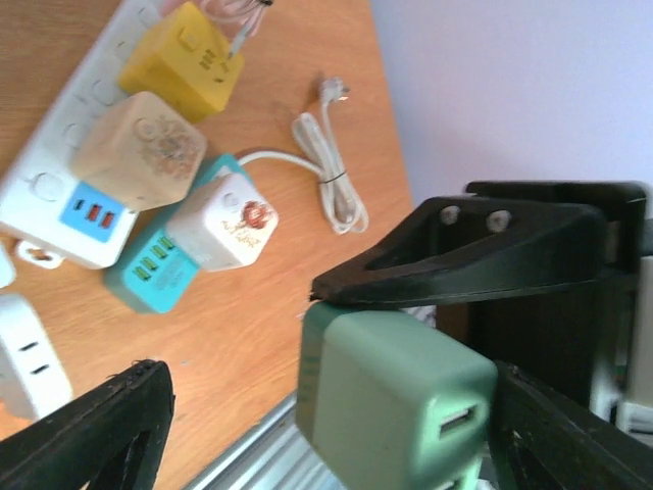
Which way — right or left — should the gripper move to back off from the beige cube at (138, 148)?
right
If the gripper's fingertips can go 0.9 cm, is the green plug close enough to reach in a straight line?
No.
Which way should the gripper move sideways to line up with the white patterned cube at (225, 226), left or right?
left
Does the distance from the fingertips to the yellow cube at (185, 56), in a straight line, come to more than 16 cm?
Yes.
Is the white patterned cube at (225, 226) farther from or closer to the camera than the green plug? State which.
farther
For moving the green plug to the beige cube at (138, 148), state the direction in the image: up or down.
up
